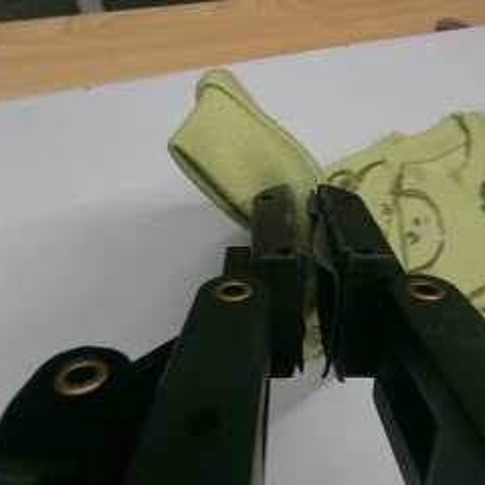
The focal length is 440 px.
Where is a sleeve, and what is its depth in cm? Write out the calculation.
Location: (249, 160)
Edge pixels: (203, 192), (274, 121)
Apparent size = √((274 - 203)² + (192 - 121)²) = 100 px
Physical size ≈ 3.2 cm
Distance from the camera = focal length · physical size / apparent size = 440 · 3.2 / 100 = 14.1 cm
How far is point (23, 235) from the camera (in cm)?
22.2
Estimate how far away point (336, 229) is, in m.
0.10
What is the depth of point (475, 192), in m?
0.29
